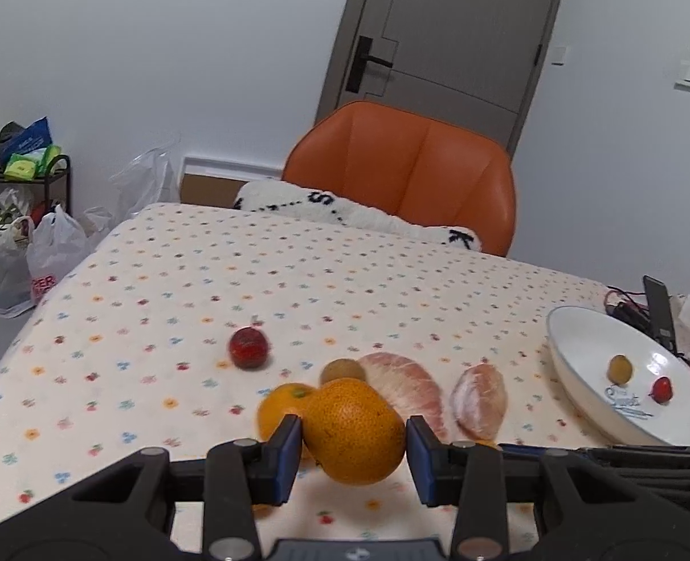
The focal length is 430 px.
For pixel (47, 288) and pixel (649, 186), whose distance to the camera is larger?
pixel (47, 288)
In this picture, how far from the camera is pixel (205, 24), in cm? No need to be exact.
136 cm
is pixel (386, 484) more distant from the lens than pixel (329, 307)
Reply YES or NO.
NO
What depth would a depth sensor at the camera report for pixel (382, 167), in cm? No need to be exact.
87 cm
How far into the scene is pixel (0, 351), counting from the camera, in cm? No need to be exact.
107 cm
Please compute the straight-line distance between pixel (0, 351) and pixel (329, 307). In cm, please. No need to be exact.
137 cm
